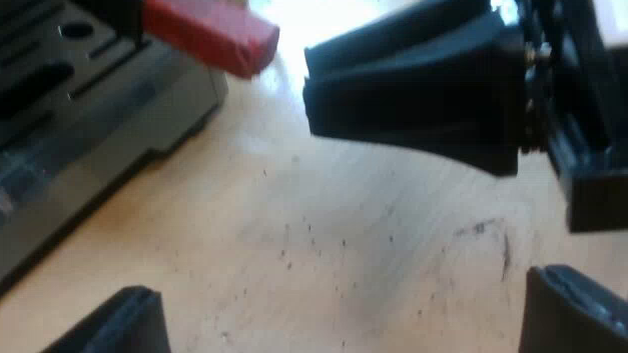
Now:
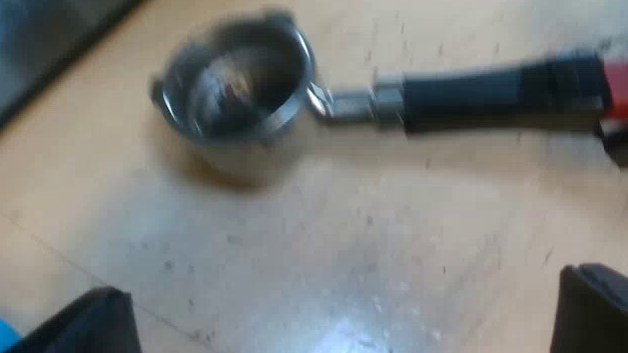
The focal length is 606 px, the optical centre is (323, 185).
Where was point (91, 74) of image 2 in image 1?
[23, 287]
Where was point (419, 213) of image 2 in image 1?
out of view
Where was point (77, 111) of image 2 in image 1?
[9, 322]
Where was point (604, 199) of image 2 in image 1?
[496, 351]
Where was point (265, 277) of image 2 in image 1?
out of view
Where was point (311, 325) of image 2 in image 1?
out of view
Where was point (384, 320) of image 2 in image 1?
out of view
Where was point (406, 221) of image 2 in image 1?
out of view
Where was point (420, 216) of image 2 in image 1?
out of view
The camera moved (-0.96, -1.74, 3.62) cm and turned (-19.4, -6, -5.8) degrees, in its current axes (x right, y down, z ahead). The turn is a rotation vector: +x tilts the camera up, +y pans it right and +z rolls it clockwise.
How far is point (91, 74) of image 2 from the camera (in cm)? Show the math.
Match in image 1: (23, 287)
Lens distortion: small
With the camera's turn undone = (23, 287) rotated by (19.4, 6, 5.8) degrees = (98, 53)
Disparity in y = 53 - 74 = -21 px
Pixels from centre = 53 - 185 = -132 px
Depth = (focal length * move down - pixels from centre * move ahead) / disparity = (606 * (-1.74) - (-132) * 3.62) / (-21) = (-1054.44 - (-477.84)) / (-21) = -576.6 / (-21) = 27.5 cm
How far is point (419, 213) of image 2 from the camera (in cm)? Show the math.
Match in image 1: out of view, so can't triangulate
Estimated depth ~ 26.2 cm
